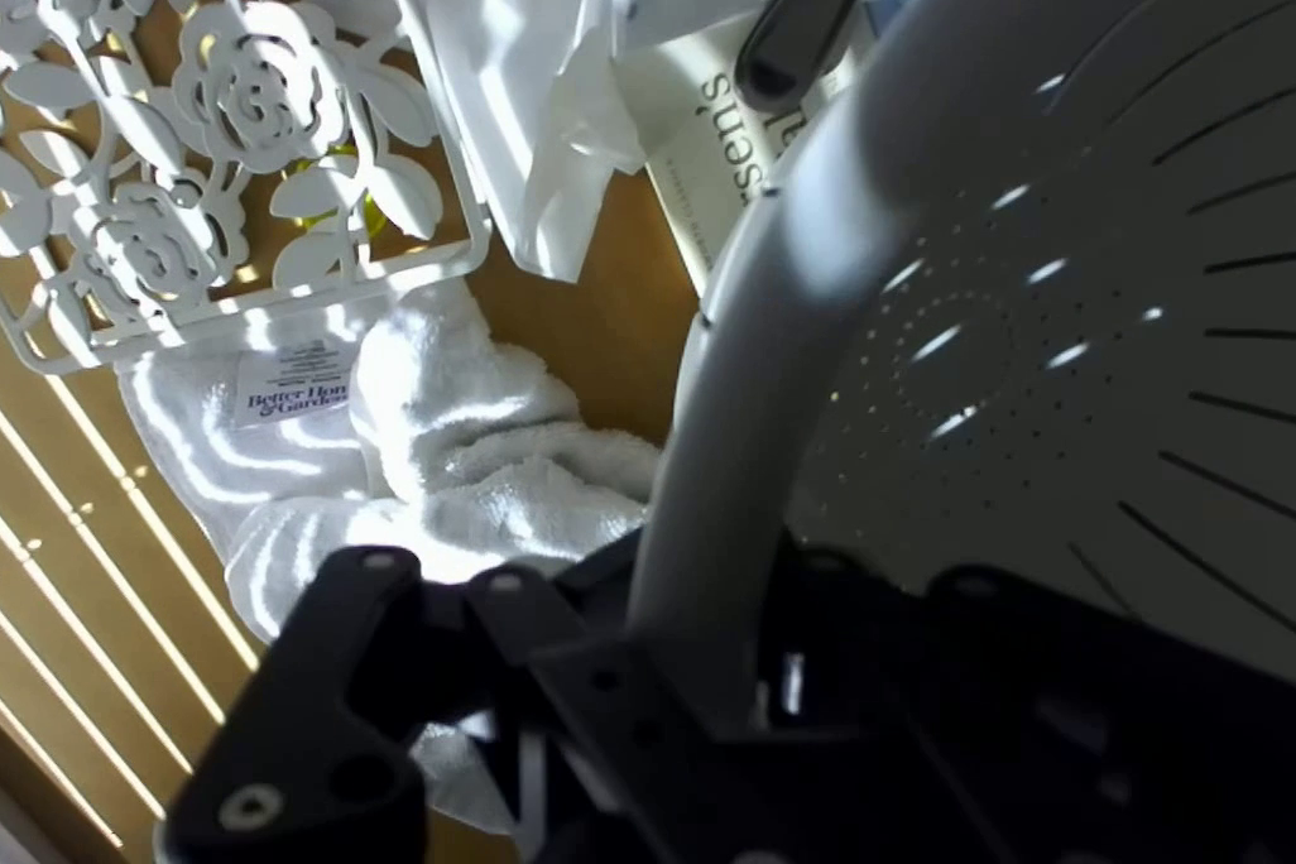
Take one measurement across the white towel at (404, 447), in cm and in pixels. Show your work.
Physical size ≈ 14.8 cm
Endpoints: (185, 503), (576, 405)
Size in pixels = sqrt((576 - 185)^2 + (503 - 405)^2) = 403 px
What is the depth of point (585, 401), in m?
0.33
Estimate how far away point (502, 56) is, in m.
0.25
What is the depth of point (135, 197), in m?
0.28
